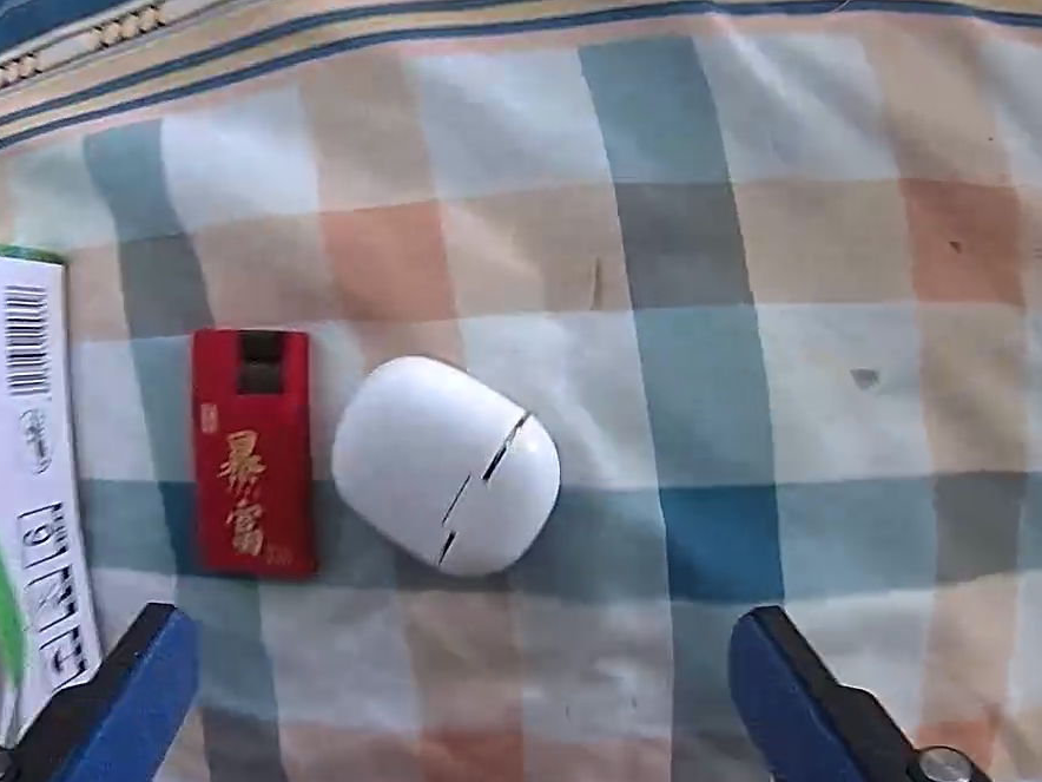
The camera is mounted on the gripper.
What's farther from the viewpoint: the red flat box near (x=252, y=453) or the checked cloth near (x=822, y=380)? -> The red flat box is farther.
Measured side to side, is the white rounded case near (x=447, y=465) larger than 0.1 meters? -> no
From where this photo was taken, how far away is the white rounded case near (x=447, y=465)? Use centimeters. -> Roughly 17.4 centimeters from the viewpoint.
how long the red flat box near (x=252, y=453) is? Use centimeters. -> Best guess, 7.0 centimeters.
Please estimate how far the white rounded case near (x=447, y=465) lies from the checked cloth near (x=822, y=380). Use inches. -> About 3.7 inches.
